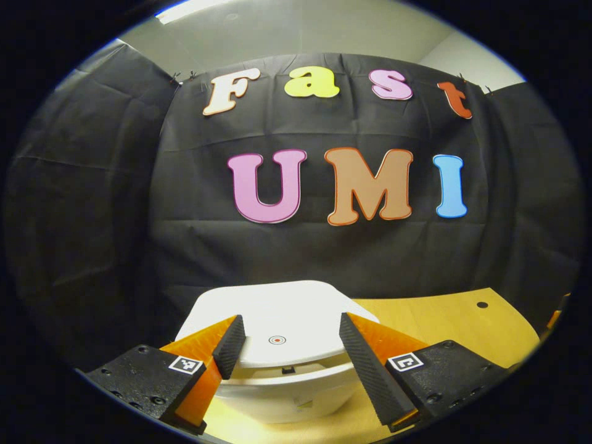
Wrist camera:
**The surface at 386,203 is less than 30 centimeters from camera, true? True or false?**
false

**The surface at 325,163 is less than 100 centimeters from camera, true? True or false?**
true

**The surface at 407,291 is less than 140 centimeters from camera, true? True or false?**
true

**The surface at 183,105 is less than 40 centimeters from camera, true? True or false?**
false

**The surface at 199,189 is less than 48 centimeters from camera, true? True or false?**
false

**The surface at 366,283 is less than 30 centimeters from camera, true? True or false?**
false

